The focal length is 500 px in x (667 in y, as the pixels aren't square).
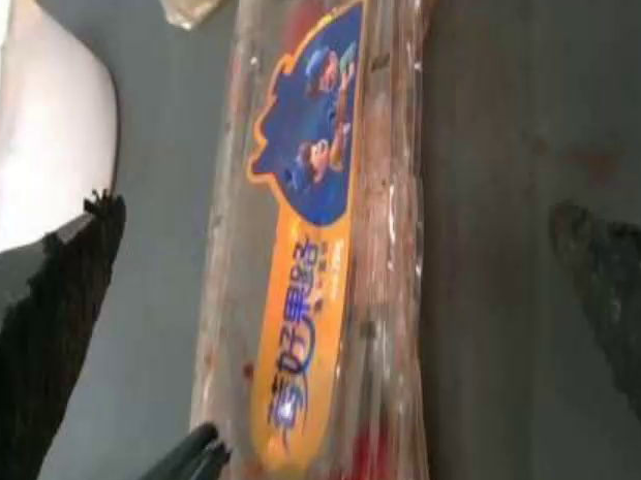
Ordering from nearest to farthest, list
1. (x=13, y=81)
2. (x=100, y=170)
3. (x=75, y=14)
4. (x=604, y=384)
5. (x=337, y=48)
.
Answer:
1. (x=604, y=384)
2. (x=337, y=48)
3. (x=13, y=81)
4. (x=100, y=170)
5. (x=75, y=14)

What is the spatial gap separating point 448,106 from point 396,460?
10.2cm

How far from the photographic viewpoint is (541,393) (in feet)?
0.522

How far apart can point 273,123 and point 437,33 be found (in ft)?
0.236

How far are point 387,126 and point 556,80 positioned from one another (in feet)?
0.194

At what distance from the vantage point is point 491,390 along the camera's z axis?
169 millimetres

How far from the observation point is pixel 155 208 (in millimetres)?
316

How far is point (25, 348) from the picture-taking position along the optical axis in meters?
0.081

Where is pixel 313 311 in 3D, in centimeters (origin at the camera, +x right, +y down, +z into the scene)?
(-0.3, 1.7, 16.7)

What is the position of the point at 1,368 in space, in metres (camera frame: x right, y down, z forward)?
(-0.049, 0.015, 0.074)

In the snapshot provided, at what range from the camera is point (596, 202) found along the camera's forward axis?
15.8cm

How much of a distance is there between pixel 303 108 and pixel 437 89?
2.13 inches

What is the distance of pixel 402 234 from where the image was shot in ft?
0.509

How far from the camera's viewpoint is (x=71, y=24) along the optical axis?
0.472 meters

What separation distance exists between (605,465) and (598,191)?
0.060 metres

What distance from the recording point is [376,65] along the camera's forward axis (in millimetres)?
174

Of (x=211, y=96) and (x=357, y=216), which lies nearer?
(x=357, y=216)

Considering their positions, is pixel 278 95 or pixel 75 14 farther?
pixel 75 14

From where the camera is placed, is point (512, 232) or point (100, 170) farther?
point (100, 170)

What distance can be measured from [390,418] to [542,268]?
2.42 inches

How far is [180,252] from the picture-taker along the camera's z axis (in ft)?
0.953

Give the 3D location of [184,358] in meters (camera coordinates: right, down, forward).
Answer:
(-0.075, 0.048, 0.272)

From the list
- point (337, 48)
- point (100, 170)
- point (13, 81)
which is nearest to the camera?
point (337, 48)
